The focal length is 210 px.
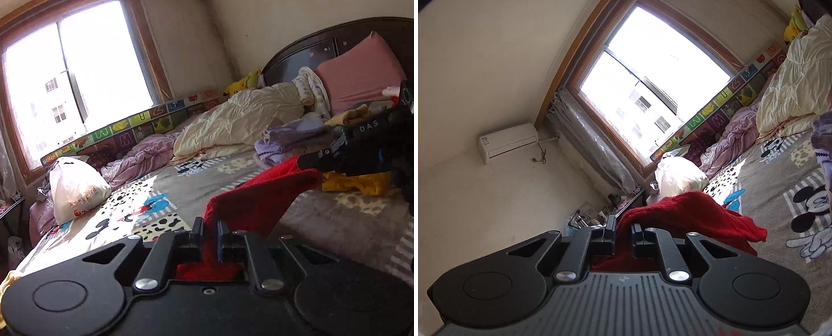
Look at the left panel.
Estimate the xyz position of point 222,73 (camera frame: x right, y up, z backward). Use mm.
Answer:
(156, 962, -2021)

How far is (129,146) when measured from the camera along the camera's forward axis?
5.690 feet

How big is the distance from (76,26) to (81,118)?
96.4 centimetres

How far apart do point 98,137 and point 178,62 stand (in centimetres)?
100.1

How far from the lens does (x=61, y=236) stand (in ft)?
2.58

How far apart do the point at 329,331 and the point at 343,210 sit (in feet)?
1.48

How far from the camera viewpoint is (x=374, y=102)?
743 mm

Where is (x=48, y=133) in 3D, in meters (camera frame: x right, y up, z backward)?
(-1.404, 0.310, -1.494)

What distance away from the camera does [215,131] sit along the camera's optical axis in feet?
3.83

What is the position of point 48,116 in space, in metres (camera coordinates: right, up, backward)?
(-1.420, 0.464, -1.470)

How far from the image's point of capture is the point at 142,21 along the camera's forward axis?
1.61 metres

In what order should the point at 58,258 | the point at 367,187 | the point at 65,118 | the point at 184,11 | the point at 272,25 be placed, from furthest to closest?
the point at 184,11, the point at 65,118, the point at 272,25, the point at 58,258, the point at 367,187

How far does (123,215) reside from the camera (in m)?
0.80

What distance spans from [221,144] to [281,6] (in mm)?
1172

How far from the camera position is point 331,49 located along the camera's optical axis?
1.00m

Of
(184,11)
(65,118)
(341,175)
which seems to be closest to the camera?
(341,175)

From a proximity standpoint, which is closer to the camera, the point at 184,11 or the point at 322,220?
the point at 322,220

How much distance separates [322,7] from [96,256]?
1.56 m

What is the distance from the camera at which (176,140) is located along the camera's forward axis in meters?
1.36

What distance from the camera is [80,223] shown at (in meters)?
0.88

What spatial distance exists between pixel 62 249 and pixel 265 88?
137.4 centimetres

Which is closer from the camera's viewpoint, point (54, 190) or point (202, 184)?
point (202, 184)

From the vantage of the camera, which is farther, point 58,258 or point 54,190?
point 54,190
